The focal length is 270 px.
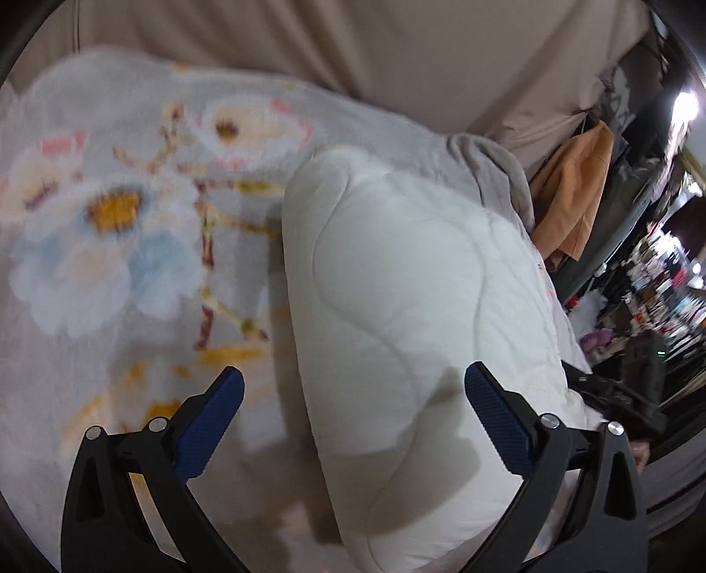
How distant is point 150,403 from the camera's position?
130 millimetres

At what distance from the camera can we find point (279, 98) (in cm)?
36.8

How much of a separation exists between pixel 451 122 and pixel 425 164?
0.25 m

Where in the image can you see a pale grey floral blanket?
(110,221)

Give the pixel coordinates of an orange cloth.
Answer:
(578, 190)

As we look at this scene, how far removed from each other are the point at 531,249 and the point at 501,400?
736mm

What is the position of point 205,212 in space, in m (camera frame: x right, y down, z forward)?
(-0.144, -0.075, 0.237)

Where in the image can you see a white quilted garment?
(397, 265)

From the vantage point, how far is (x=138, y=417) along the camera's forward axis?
12.1cm

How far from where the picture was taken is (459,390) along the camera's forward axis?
0.385 ft

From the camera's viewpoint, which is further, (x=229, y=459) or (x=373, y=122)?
(x=373, y=122)

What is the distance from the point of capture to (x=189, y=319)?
17.8 cm

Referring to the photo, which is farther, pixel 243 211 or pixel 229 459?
pixel 243 211

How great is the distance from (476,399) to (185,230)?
25.7 centimetres

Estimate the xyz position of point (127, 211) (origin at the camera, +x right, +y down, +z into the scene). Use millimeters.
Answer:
(-218, -74, 191)

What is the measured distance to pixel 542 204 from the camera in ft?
2.31

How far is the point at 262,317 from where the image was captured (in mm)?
208

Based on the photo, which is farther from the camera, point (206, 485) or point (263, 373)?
point (263, 373)

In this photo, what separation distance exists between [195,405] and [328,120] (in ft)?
1.52

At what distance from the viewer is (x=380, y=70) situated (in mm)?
439
